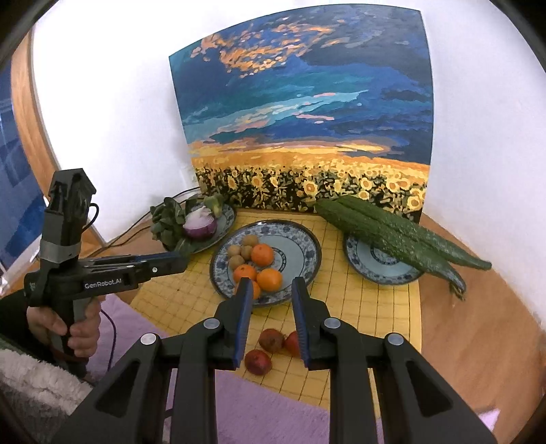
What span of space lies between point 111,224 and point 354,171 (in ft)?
2.112

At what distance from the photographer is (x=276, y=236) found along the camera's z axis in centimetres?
37.0

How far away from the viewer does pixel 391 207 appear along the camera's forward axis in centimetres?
33.8

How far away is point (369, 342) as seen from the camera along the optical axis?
0.069 m

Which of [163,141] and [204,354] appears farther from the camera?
[163,141]

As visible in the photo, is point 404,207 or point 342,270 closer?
point 342,270

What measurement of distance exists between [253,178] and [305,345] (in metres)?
0.380

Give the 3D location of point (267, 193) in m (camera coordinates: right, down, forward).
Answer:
(-0.014, -0.073, 0.429)

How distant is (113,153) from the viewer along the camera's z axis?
397 millimetres

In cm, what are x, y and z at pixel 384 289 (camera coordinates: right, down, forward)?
(15.3, 8.4, 25.5)

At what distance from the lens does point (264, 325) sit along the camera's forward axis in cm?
25.4

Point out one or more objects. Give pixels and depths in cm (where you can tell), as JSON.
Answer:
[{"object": "small plate", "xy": [375, 270], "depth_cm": 27.7}, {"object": "cucumbers", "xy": [395, 225], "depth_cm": 28.0}, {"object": "purple cloth", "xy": [259, 410]}]

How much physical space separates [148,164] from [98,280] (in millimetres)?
447

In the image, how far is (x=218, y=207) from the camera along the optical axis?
44.0 centimetres

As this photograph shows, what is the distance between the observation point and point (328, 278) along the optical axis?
292mm

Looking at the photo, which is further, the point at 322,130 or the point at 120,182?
the point at 120,182

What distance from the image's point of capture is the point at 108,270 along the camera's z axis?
12.8 centimetres

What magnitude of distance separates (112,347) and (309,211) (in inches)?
17.87
